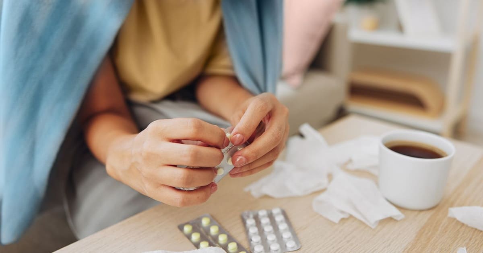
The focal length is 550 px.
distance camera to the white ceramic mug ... 0.622 metres
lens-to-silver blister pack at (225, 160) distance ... 0.594 metres
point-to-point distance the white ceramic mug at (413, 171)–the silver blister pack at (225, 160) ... 0.212 metres
